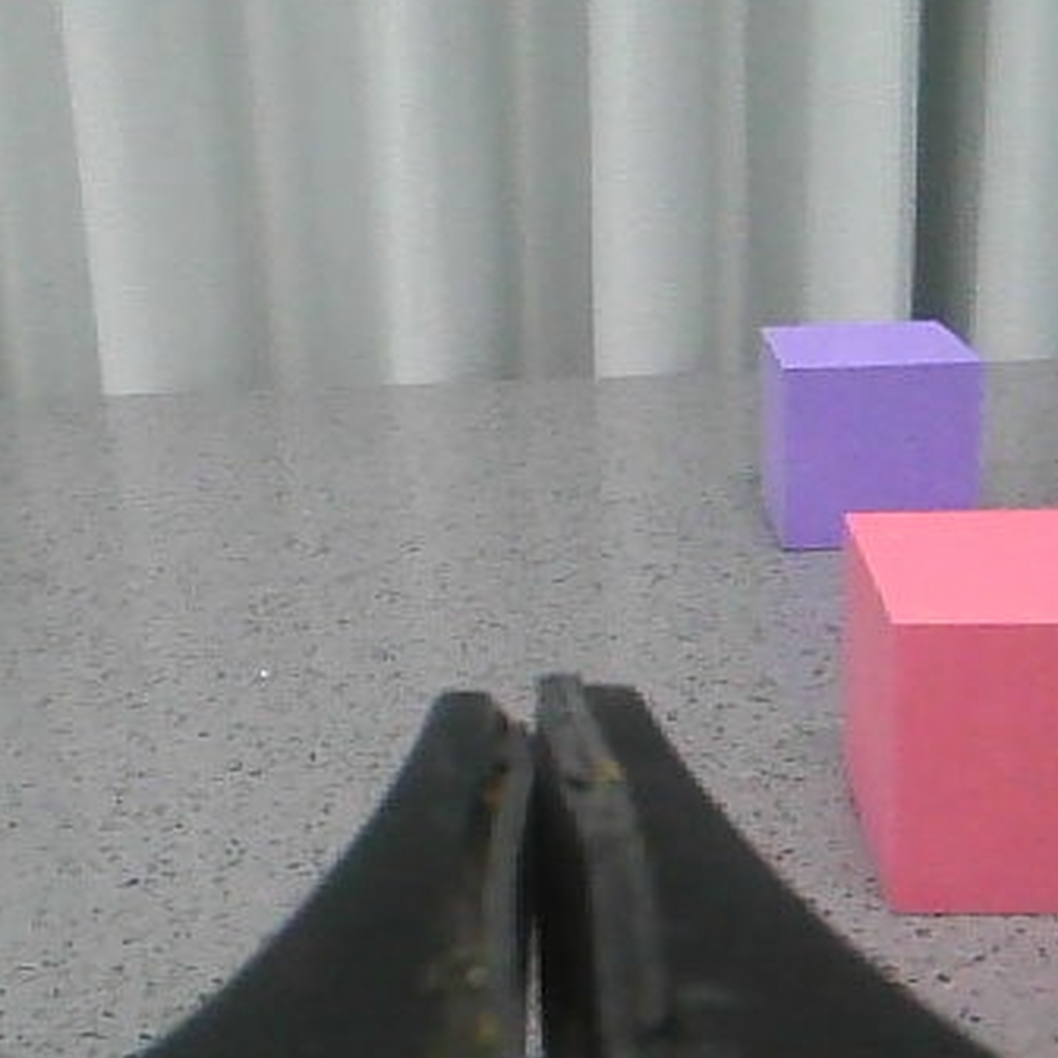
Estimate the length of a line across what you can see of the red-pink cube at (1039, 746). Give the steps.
Actual size ≈ 8.1 cm
Edge pixels: (1039, 511), (1039, 911)
Size in pixels = 911 - 511 = 400 px
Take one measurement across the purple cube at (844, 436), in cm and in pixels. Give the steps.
Actual size ≈ 6.4 cm
Edge pixels: (766, 436), (977, 436)
Size in pixels = 977 - 766 = 211 px
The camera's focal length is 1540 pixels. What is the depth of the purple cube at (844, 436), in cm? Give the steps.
Depth = focal length × actual size / size in pixels = 1540 × 6.4 / 211 = 46.7 cm
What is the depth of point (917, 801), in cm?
29.0
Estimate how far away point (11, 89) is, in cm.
71.2
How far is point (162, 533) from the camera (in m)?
0.53
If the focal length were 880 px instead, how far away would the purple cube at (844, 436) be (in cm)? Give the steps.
Depth = focal length × actual size / size in pixels = 880 × 6.4 / 211 = 26.7 cm
